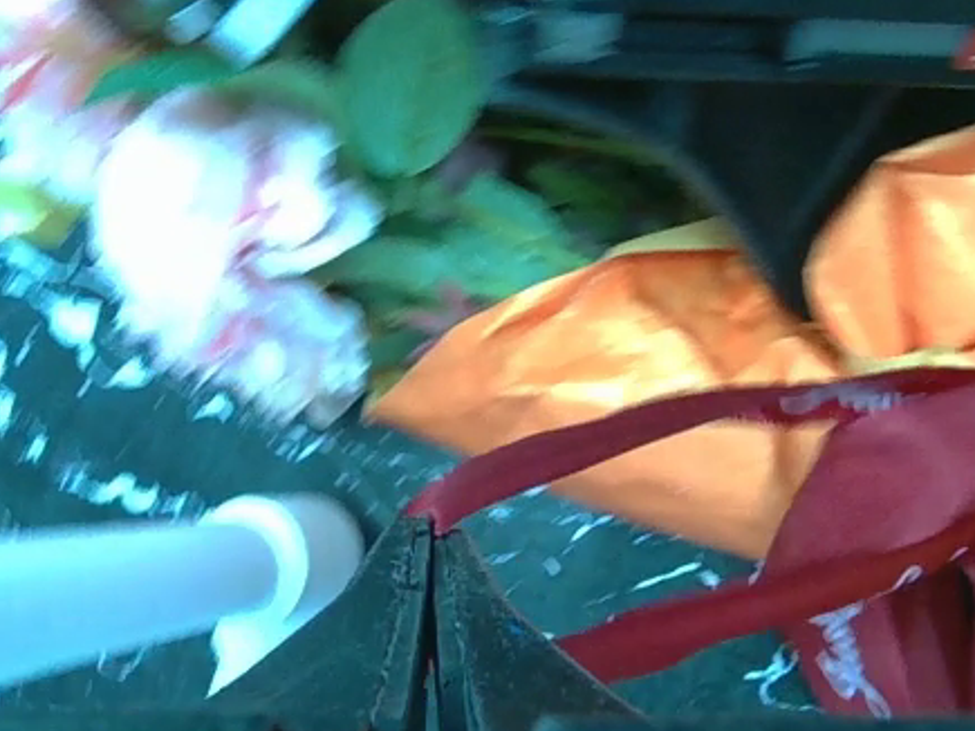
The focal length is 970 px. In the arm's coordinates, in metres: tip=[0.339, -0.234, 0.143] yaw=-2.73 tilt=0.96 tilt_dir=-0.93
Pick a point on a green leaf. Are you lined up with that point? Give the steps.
Green leaf: pixel (411, 81)
Where the gripper would land if lowered vertically: (577, 511)
Error right in the picture ≈ -0.020 m
Error up in the picture ≈ 0.094 m
Picture right, in the arm's axes = (cos(yaw), sin(yaw)) = (cos(-2.73), sin(-2.73)) = (-0.916, -0.400)
Picture up, in the arm's axes = (-sin(yaw), cos(yaw)) = (0.400, -0.916)
Move = error right × picture right + error up × picture up = -0.020 × (-0.916, -0.400) + 0.094 × (0.400, -0.916) = (0.056, -0.078) m
New position = tip + move = (0.339, -0.234) + (0.056, -0.078) = (0.395, -0.312) m
Length of the move = √(0.056² + (-0.078)²) = 0.096 m
Lined up (within 0.02 m)? 0.096 ≥ 0.02, so no
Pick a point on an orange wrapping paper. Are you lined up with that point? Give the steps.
Orange wrapping paper: pixel (973, 238)
Where the gripper would land if lowered vertically: (577, 511)
Error right in the picture ≈ 0.091 m
Error up in the picture ≈ 0.058 m
Picture right, in the arm's axes = (cos(yaw), sin(yaw)) = (cos(-2.73), sin(-2.73)) = (-0.916, -0.400)
Picture up, in the arm's axes = (-sin(yaw), cos(yaw)) = (0.400, -0.916)
Move = error right × picture right + error up × picture up = 0.091 × (-0.916, -0.400) + 0.058 × (0.400, -0.916) = (-0.060, -0.090) m
New position = tip + move = (0.339, -0.234) + (-0.060, -0.090) = (0.279, -0.324) m
Length of the move = √((-0.060)² + (-0.090)²) = 0.108 m
Lined up (within 0.02 m)? 0.108 ≥ 0.02, so no
